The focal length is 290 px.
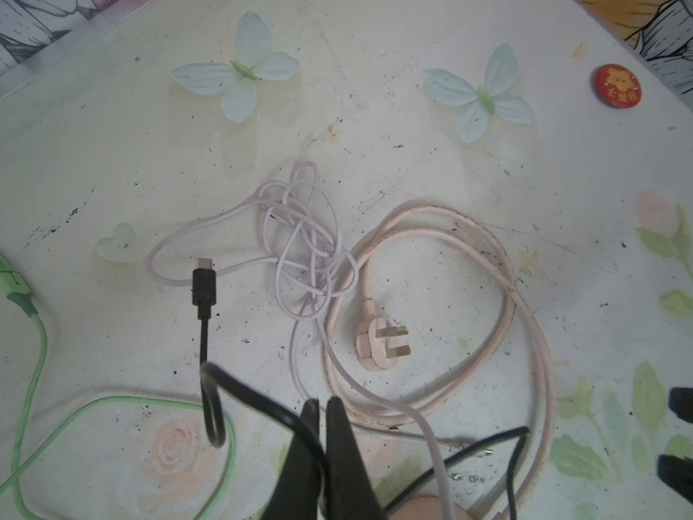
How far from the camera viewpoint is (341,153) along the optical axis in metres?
0.271

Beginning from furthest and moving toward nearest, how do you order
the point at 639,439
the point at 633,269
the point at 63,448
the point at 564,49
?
1. the point at 564,49
2. the point at 633,269
3. the point at 639,439
4. the point at 63,448

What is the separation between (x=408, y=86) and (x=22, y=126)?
0.358 meters

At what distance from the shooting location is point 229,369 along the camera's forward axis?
22.9cm

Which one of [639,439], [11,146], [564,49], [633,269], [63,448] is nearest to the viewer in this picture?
[63,448]

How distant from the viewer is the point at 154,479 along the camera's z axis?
21.1 cm

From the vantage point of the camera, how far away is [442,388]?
251mm

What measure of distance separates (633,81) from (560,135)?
10.2cm

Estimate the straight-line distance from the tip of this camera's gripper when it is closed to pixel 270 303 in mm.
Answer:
157

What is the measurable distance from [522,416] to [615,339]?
0.109 metres

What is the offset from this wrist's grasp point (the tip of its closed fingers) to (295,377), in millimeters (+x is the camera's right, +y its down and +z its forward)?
(-34, 39, 138)

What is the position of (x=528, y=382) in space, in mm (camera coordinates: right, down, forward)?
(152, 96, 262)

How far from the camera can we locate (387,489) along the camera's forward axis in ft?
0.767

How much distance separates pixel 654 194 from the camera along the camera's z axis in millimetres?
308

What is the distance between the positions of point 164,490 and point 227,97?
12.15 inches

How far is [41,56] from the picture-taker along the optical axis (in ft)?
0.852

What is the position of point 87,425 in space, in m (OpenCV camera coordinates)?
(-0.196, 0.117, 0.210)

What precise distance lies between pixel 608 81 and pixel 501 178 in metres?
0.158

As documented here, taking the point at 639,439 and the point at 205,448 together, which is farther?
the point at 639,439

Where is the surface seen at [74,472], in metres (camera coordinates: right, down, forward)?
(-0.200, 0.146, 0.204)

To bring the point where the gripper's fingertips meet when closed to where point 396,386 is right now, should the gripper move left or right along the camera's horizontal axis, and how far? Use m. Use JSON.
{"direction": "right", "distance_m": 0.048}

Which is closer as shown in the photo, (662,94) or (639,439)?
(639,439)

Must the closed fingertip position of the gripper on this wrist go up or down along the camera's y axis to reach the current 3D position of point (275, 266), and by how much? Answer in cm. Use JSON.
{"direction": "up", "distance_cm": 4.3}

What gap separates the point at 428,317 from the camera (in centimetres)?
25.9

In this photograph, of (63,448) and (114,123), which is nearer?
(63,448)

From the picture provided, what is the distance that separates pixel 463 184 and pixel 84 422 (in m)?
0.365

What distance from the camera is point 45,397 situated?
8.19 inches
